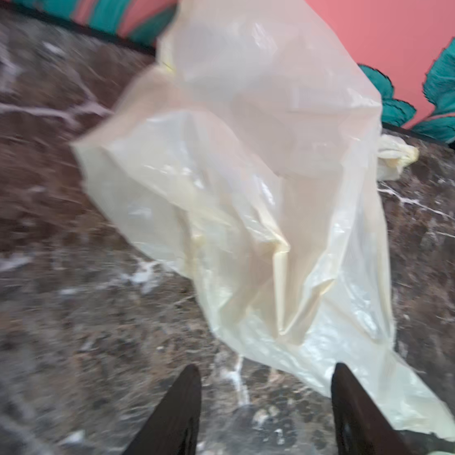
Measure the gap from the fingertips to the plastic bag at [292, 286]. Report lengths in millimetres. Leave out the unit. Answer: 108
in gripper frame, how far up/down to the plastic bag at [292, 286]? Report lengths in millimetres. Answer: down: 42
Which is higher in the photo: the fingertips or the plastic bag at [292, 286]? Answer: the plastic bag at [292, 286]
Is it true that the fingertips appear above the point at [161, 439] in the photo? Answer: yes
